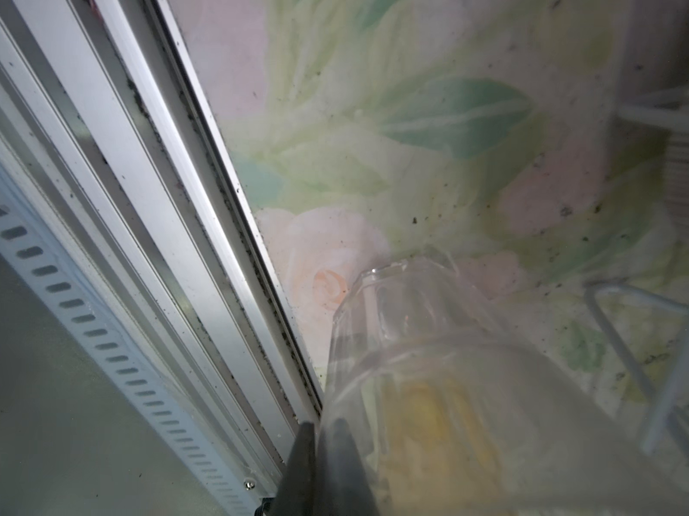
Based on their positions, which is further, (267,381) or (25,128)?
(267,381)

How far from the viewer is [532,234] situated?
13.6 centimetres

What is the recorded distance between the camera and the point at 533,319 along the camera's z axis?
15.6 cm

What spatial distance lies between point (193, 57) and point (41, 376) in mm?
235

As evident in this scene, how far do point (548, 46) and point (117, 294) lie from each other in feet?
0.72

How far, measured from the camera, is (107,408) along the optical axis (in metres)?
0.20

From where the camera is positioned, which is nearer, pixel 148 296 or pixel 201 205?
pixel 201 205

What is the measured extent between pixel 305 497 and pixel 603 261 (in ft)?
0.51

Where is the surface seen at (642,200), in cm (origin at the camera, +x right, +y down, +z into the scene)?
(12.0, -2.1, 12.8)

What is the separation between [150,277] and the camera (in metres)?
0.15

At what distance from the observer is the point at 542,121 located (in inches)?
4.55

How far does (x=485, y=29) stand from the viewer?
4.06 inches

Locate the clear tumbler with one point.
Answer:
(411,321)

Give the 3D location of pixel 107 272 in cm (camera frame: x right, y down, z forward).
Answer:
(-13.0, 0.7, 14.8)

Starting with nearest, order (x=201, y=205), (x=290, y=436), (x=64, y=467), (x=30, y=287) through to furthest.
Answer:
1. (x=201, y=205)
2. (x=30, y=287)
3. (x=290, y=436)
4. (x=64, y=467)

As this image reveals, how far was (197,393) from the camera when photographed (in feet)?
0.63

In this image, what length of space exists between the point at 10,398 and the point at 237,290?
8.77 inches

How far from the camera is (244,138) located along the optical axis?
0.12 metres
